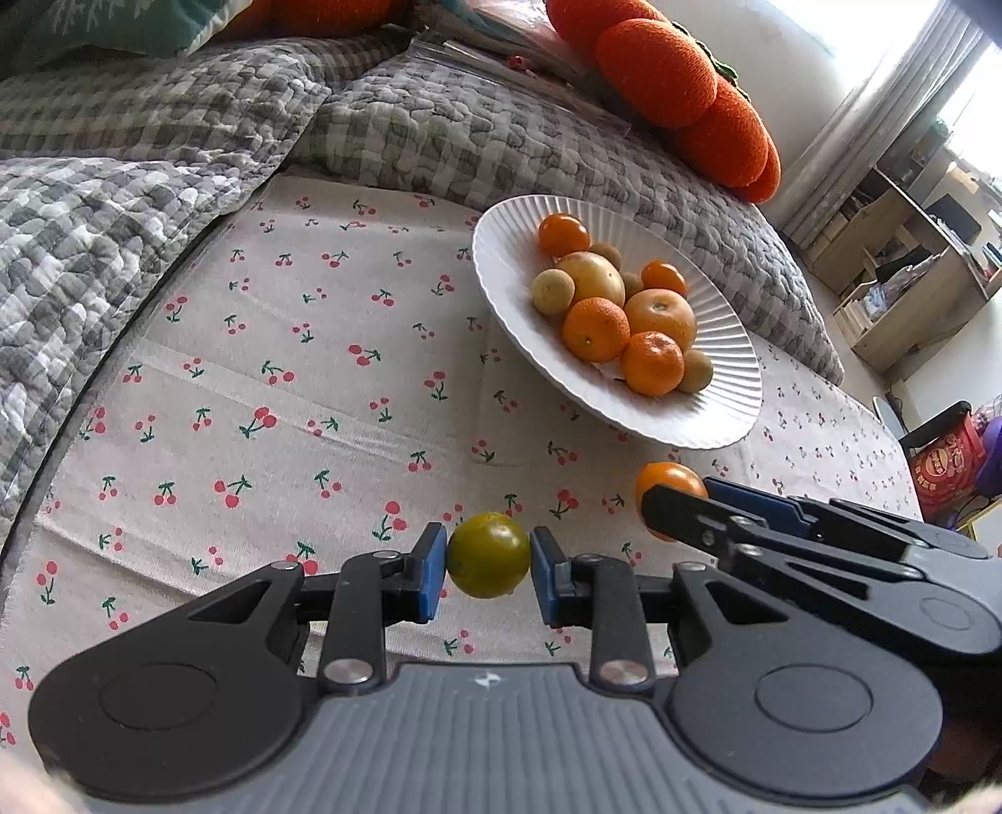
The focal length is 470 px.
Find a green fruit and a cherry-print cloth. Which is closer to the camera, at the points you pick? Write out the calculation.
Green fruit: pixel (488, 558), depth: about 13.8 cm
Cherry-print cloth: pixel (321, 388), depth: about 21.7 cm
Compare the depths: 13.8 < 21.7
Answer: green fruit
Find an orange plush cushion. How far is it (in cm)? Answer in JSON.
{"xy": [659, 69], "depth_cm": 32.0}
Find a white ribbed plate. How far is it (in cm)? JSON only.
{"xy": [718, 416], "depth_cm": 25.5}
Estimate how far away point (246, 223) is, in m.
0.254
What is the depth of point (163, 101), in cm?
21.8
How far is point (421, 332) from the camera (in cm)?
25.7
